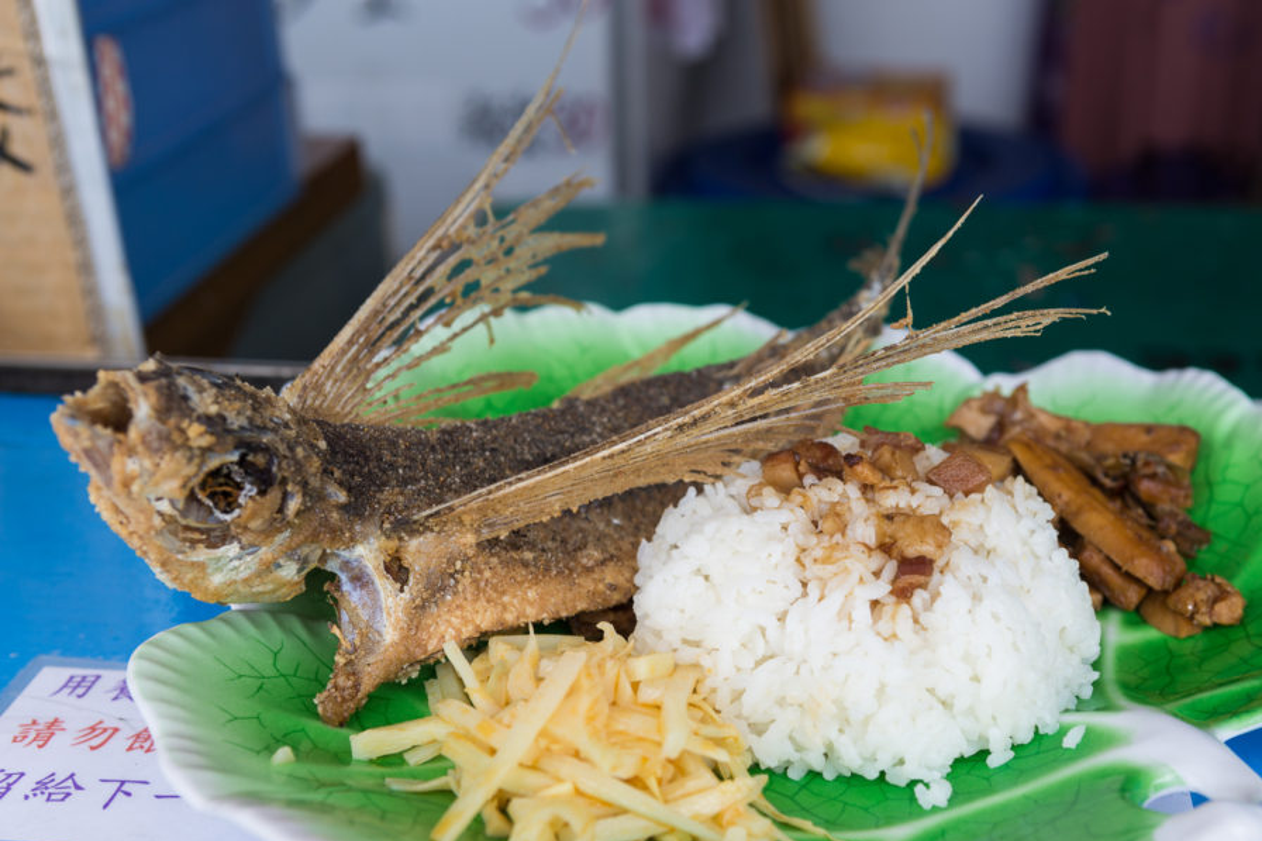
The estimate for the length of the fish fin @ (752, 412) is 6.1 inches.
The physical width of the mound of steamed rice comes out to 3.9 inches.
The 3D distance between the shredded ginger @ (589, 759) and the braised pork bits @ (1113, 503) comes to 6.4 inches.
